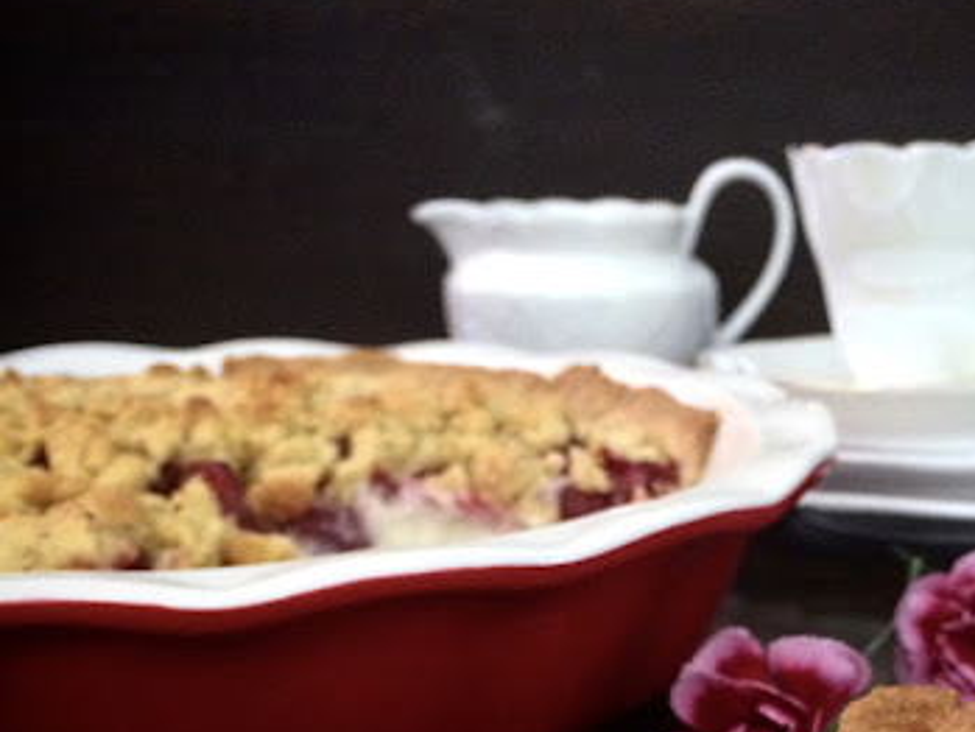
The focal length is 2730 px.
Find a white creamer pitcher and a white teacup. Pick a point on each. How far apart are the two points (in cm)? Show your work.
White creamer pitcher: pixel (599, 269), depth ≈ 88.2 cm
White teacup: pixel (945, 247), depth ≈ 79.4 cm
Offset in the image plane ≈ 10.5 cm
Depth offset = 88.2 − 79.4 = 8.8 cm
Total distance = √(offset in the image plane² + depth offset²) = √(10.5² + 8.8²) = 13.7 cm
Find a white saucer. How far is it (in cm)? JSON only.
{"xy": [954, 398], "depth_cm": 76.3}
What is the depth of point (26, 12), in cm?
101.6
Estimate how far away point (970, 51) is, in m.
1.013
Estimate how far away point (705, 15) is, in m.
1.012
